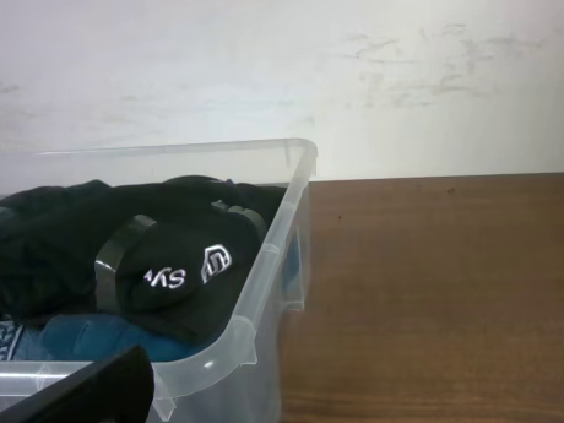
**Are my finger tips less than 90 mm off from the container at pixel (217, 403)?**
No.

